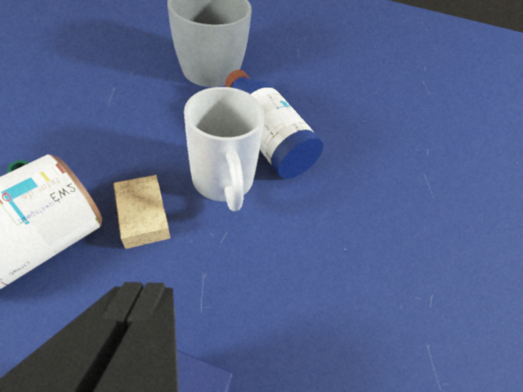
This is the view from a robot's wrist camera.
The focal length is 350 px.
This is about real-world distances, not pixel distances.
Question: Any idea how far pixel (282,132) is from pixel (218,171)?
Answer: around 0.082m

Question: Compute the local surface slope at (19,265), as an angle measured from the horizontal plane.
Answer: around 89 degrees

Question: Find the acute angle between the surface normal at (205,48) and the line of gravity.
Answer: around 86 degrees

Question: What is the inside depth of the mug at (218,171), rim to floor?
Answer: around 0.082m

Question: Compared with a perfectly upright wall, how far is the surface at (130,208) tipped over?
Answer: around 90 degrees

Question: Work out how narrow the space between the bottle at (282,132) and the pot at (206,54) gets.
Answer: around 0.021m

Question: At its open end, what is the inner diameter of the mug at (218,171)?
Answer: around 0.065m

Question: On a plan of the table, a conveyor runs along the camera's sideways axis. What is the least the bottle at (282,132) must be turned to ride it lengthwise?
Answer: around 59 degrees

